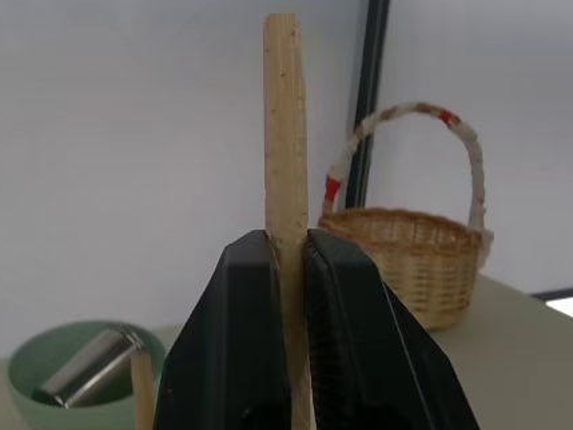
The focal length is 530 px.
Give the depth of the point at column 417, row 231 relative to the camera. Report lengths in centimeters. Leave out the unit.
74.4
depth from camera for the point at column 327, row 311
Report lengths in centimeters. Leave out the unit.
7.3
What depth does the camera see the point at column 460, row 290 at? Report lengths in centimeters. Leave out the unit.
62.7
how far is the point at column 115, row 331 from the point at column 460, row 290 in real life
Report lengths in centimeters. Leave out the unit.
38.7
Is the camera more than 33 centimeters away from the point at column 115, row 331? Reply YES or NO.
YES
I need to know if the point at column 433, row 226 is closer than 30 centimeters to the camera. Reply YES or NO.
NO
